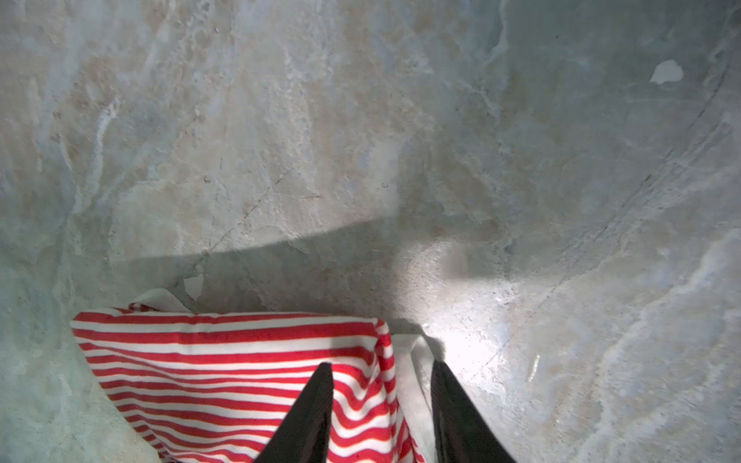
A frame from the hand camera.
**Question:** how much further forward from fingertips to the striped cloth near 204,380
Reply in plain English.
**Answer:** The fingertips would come level with the striped cloth near 204,380 after a forward move of 3.2 cm.

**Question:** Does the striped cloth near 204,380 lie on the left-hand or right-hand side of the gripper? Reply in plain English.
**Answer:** In the photo, the striped cloth near 204,380 is found to the left of the gripper.

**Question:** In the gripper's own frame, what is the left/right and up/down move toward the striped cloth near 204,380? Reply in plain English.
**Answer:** In the tool frame, pointing the fingers straight at the striped cloth near 204,380 calls for a shift of 9.5 cm left and 4.7 cm down.

